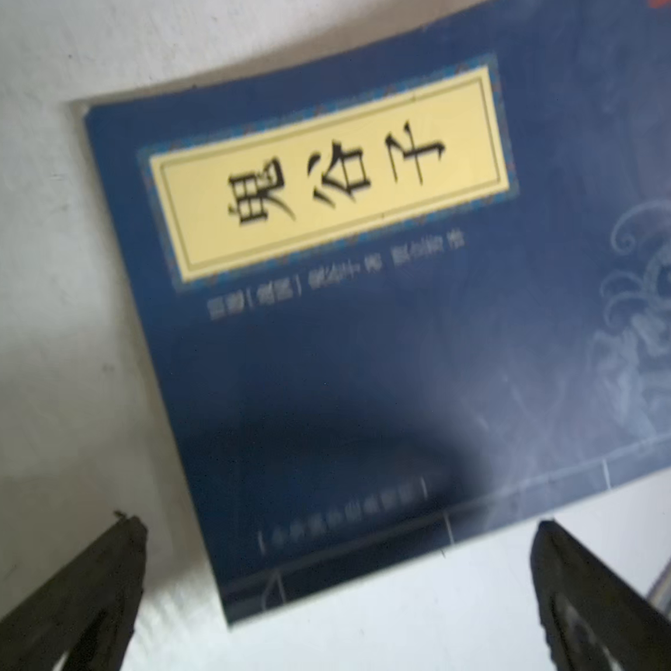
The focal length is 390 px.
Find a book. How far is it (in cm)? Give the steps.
Position in the image: (446, 339)
Opposite edges: (477, 5), (613, 487)
Apparent span = √((613 − 477)² + (487 − 5)²) = 501 px
Physical span ≈ 13.3 cm
Distance = focal length × physical span ÷ apparent span = 390 × 13.3 ÷ 501 = 10.4 cm
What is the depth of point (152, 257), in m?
0.101
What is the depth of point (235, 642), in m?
0.116
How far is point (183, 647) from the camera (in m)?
0.109
